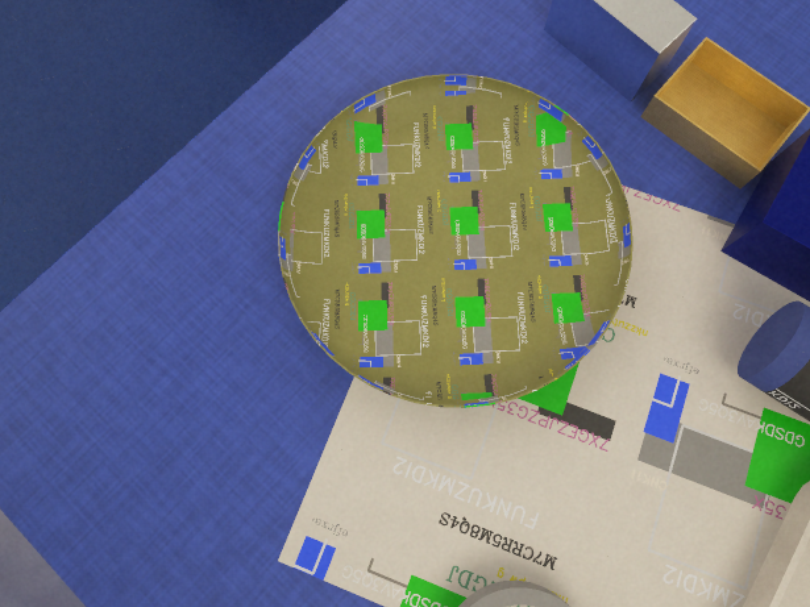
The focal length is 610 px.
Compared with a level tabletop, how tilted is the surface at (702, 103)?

0 degrees

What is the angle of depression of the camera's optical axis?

75 degrees

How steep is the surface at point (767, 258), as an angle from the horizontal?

90 degrees

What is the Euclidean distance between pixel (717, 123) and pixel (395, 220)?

25.9 cm

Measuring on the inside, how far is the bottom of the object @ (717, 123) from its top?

2.6 cm

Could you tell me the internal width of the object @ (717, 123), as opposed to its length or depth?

6.3 cm

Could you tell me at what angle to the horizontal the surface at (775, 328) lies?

90 degrees

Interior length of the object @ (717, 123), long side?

8.8 cm

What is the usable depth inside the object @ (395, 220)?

2.1 cm

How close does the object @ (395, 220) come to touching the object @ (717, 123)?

5.6 cm

